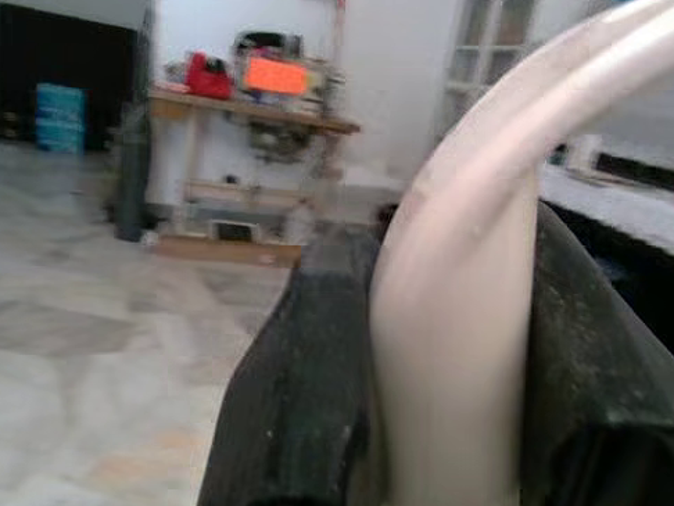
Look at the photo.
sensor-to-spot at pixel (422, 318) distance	64 mm
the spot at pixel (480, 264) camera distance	61 mm
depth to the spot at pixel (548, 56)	63 mm
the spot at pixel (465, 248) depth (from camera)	61 mm
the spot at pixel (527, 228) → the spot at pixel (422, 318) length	16 mm
